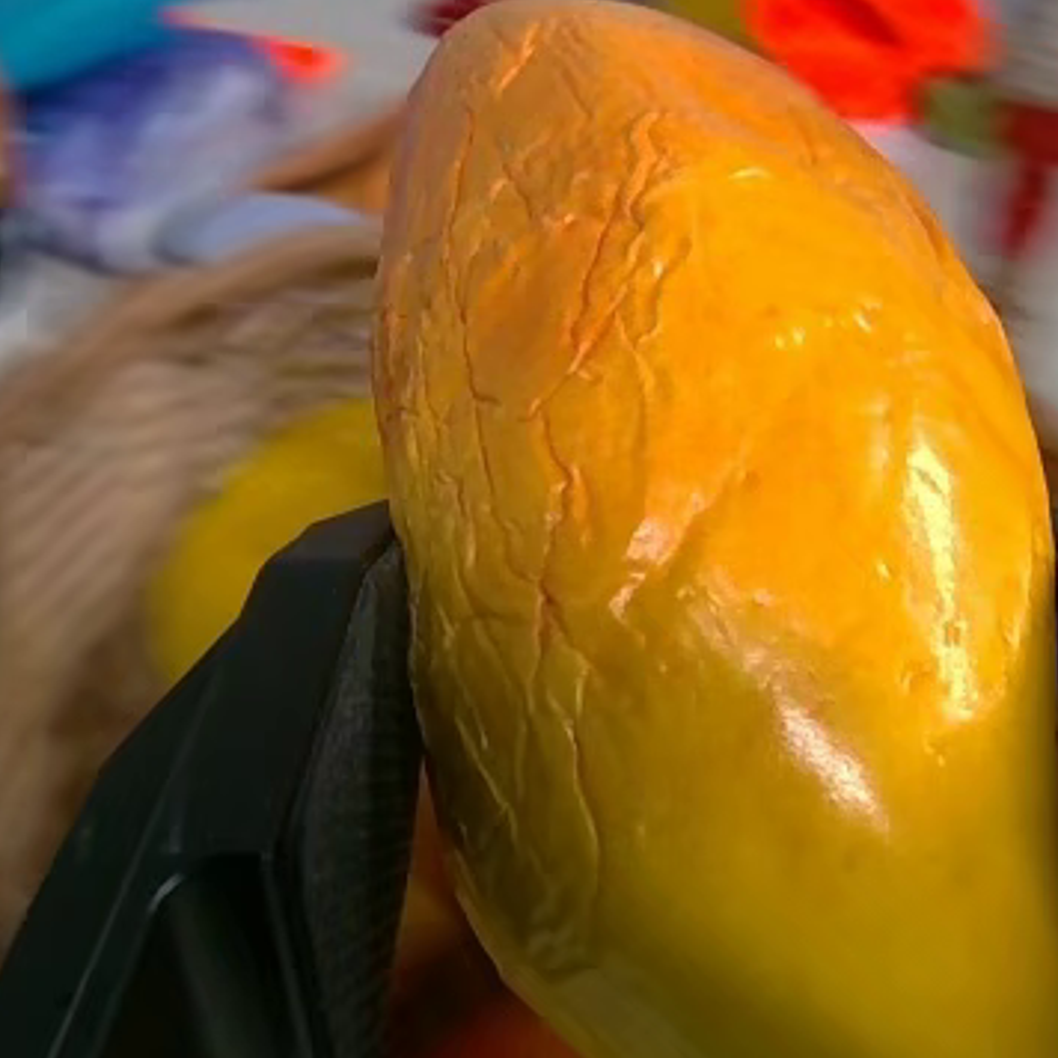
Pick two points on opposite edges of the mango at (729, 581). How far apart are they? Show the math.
True size ~ 4.3 cm
Edge pixels: (412, 601), (1053, 562)
Apparent size = sqrt((1053 - 412)**2 + (601 - 562)**2) = 642 px
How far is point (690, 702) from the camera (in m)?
0.066
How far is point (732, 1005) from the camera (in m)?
0.066
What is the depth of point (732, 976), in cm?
6.5
